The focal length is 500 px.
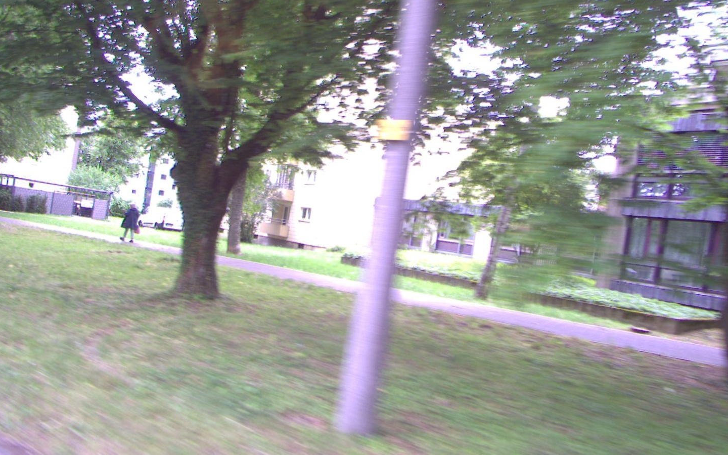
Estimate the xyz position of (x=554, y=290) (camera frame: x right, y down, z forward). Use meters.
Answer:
(1.15, 0.37, 2.97)

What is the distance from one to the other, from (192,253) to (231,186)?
1.30 m

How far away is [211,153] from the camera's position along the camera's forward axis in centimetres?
874

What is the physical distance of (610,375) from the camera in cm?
756

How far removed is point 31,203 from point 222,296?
40735mm

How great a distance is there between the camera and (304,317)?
9.43 metres

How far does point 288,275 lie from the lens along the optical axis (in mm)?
16097

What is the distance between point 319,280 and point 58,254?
295 inches

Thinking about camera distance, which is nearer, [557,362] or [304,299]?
[557,362]

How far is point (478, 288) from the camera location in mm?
18232

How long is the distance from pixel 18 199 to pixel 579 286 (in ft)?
160

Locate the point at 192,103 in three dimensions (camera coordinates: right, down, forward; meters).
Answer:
(-2.75, -1.90, 8.20)

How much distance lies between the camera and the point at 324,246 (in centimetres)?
3525

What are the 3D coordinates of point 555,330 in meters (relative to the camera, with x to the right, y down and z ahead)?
(4.13, 2.15, 10.56)

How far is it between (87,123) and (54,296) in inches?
100

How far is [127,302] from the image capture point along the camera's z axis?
837cm

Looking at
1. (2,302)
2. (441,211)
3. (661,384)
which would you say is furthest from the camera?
(441,211)

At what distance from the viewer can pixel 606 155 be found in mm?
2668

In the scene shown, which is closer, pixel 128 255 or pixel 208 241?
pixel 208 241

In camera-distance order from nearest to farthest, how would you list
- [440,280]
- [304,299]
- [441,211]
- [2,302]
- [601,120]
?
[601,120], [2,302], [441,211], [304,299], [440,280]

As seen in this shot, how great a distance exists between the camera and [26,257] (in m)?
13.2

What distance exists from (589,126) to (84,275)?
1073 cm

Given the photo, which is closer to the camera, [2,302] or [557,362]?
[2,302]
